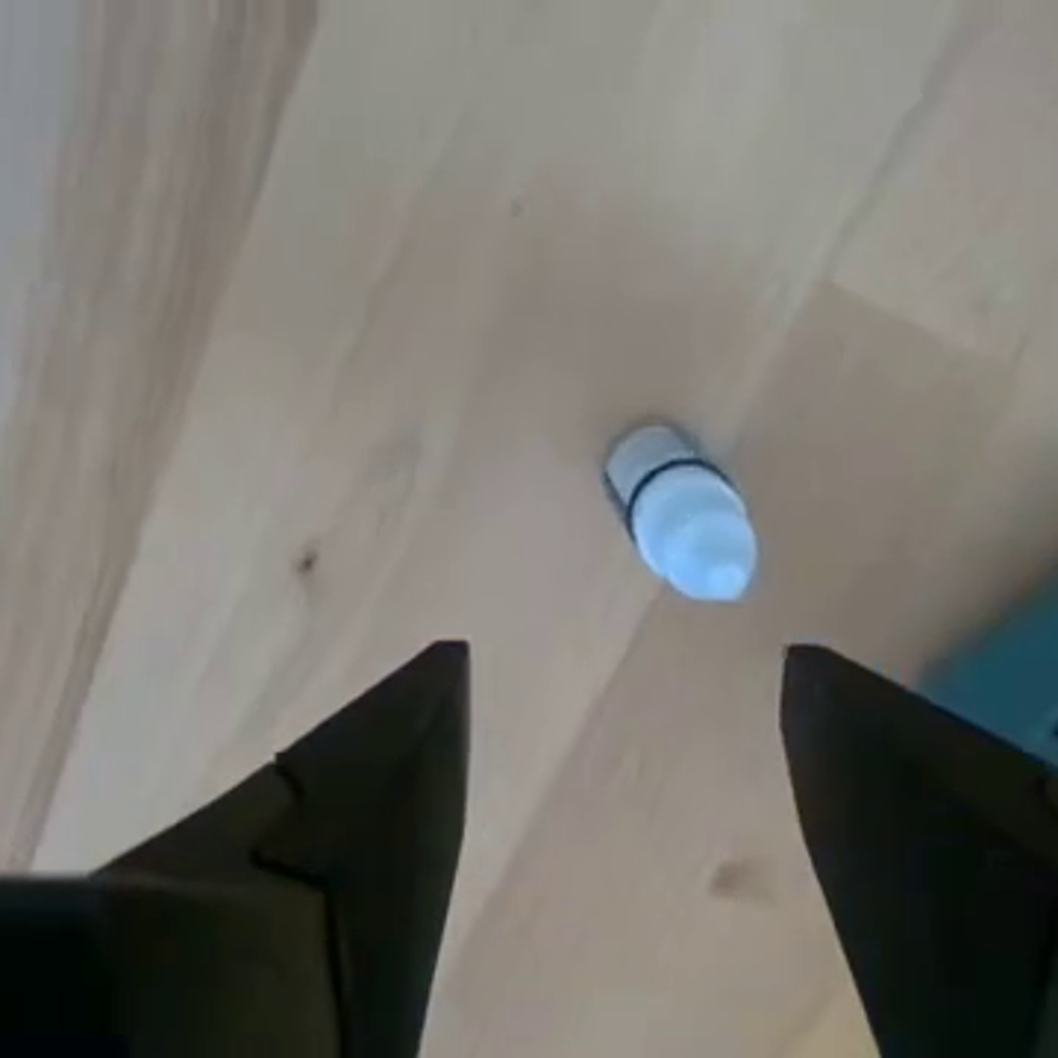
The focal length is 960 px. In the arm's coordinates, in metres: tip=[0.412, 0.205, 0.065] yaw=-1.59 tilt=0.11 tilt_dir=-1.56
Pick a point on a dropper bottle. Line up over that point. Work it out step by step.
Dropper bottle: at (677, 515)
Where the gripper would land: (561, 488)
Error right in the image ≈ 0.013 m
Error up in the image ≈ 0.007 m (measured parallel to the ground, though from here the point appears below the landing spot)
Image right, in the arm's axes = (cos(yaw), sin(yaw)) = (cos(-1.59), sin(-1.59)) = (-0.019, -1.000)
Image up, in the arm's axes = (-sin(yaw), cos(yaw)) = (1.000, -0.019)
Move = error right × image right + error up × image up = 0.013 × (-0.019, -1.000) + 0.007 × (1.000, -0.019) = (0.007, -0.013) m
Target = tip + move = (0.412, 0.205) + (0.007, -0.013) = (0.419, 0.192) m
Length of the move = √(0.007² + (-0.013)²) = 0.015 m
Already lined up (within 0.02 m)? 0.015 < 0.02, so yes
